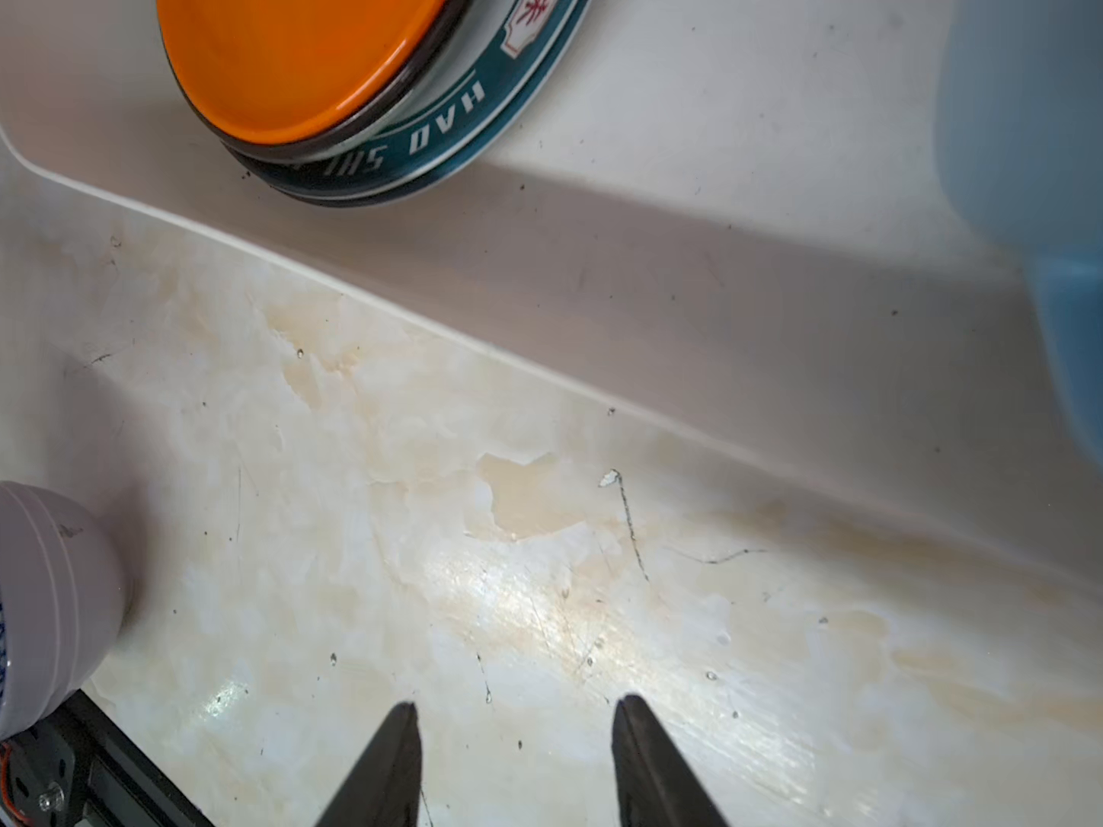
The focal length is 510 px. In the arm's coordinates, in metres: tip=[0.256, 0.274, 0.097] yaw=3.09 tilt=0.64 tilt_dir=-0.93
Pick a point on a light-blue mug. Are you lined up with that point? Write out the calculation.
Light-blue mug: at (1102, 103)
Going straight down, the gripper lands at: (620, 598)
Error right in the image ≈ 0.115 m
Error up in the image ≈ 0.121 m
Image right, in the arm's axes = (cos(yaw), sin(yaw)) = (cos(3.09), sin(3.09)) = (-0.999, 0.052)
Image up, in the arm's axes = (-sin(yaw), cos(yaw)) = (-0.052, -0.999)
Move = error right · image right + error up · image up = 0.115 · (-0.999, 0.052) + 0.121 · (-0.052, -0.999) = (-0.121, -0.115) m
New position = tip + move = (0.256, 0.274) + (-0.121, -0.115) = (0.135, 0.159) m
Length of the move = √((-0.121)² + (-0.115)²) = 0.167 m
Lined up (within 0.02 m)? 0.167 ≥ 0.02, so no
